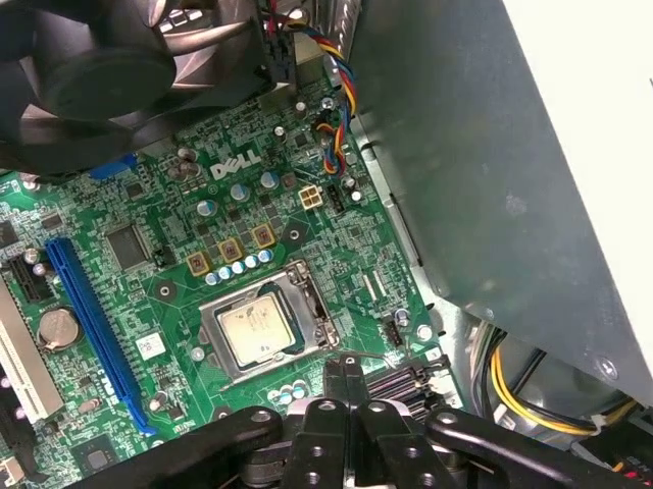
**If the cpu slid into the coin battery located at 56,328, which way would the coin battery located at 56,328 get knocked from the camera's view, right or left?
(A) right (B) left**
(B)

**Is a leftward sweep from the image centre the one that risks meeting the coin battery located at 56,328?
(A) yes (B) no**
(A)

